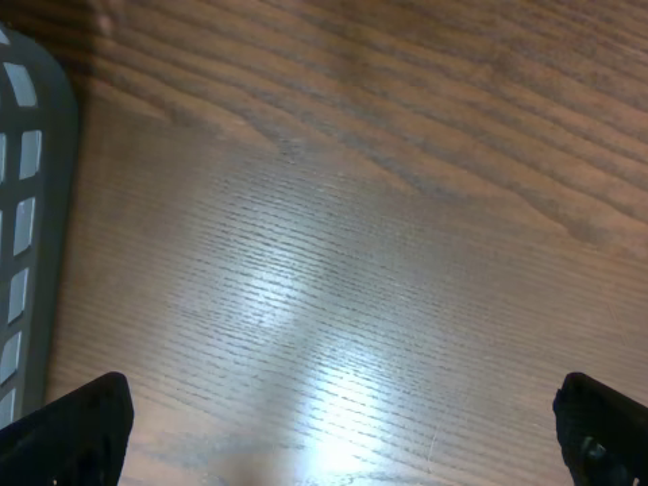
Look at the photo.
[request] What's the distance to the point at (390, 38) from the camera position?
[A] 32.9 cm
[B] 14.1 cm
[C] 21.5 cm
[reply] [C] 21.5 cm
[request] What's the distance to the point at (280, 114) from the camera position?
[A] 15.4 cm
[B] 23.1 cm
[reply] [B] 23.1 cm
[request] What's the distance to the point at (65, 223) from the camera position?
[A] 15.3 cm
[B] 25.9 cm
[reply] [B] 25.9 cm
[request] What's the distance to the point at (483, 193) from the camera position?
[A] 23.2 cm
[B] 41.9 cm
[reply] [A] 23.2 cm
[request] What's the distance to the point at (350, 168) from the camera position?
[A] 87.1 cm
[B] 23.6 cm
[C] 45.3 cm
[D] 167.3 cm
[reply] [B] 23.6 cm
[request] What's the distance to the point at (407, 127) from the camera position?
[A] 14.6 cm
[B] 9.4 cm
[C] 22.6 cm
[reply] [C] 22.6 cm
